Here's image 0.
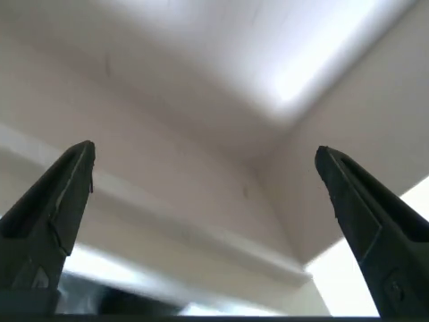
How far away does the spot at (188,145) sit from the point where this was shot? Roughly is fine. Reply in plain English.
In camera coordinates, the spot at (188,145) has a depth of 0.28 metres.
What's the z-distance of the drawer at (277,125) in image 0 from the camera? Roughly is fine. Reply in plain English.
The drawer at (277,125) in image 0 sits 0.33 metres from the camera.
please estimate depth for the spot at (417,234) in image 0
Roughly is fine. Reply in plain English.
Along the camera's viewing axis, the spot at (417,234) in image 0 is 0.09 metres out.
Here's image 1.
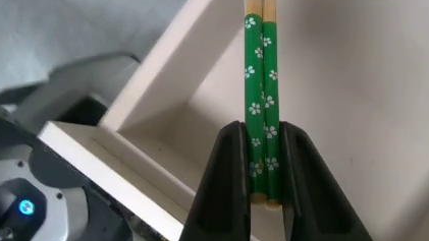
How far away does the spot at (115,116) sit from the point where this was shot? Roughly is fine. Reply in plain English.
The range from the camera to the spot at (115,116) is 0.31 metres.
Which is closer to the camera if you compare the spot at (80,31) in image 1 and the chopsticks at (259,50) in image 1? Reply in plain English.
For the spot at (80,31) in image 1 versus the chopsticks at (259,50) in image 1, closer to the camera is the chopsticks at (259,50) in image 1.
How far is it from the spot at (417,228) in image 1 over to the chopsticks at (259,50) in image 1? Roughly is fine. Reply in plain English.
Straight-line distance, the spot at (417,228) in image 1 to the chopsticks at (259,50) in image 1: 0.37 metres.
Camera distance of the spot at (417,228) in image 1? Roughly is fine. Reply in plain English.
In camera coordinates, the spot at (417,228) in image 1 has a depth of 0.38 metres.
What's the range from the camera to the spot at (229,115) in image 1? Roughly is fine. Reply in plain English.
By my estimate, the spot at (229,115) in image 1 is 0.44 metres from the camera.
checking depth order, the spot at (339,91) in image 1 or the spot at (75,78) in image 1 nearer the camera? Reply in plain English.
Of the spot at (75,78) in image 1 and the spot at (339,91) in image 1, the one nearer the lens is the spot at (339,91) in image 1.
